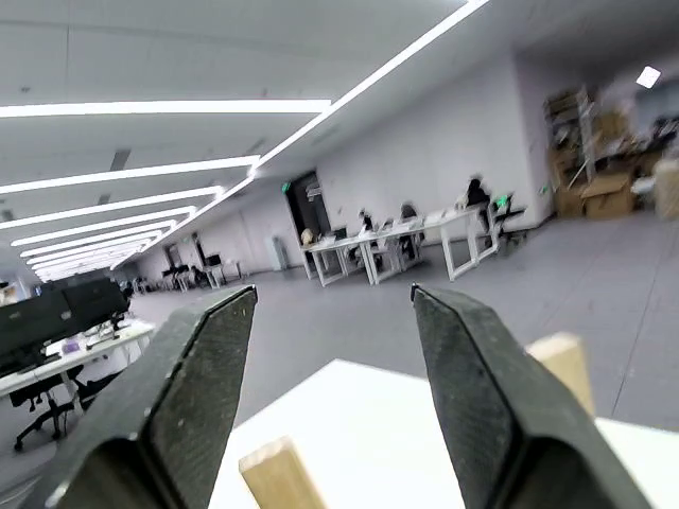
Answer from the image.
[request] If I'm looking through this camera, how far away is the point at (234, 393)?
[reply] 0.08 m.
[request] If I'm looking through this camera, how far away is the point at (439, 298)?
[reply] 0.08 m.
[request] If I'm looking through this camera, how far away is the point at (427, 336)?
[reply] 0.09 m.
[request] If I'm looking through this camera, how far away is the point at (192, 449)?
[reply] 0.06 m.
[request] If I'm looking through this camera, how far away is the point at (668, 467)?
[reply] 0.35 m.
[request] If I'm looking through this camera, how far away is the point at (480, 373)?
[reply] 0.06 m.
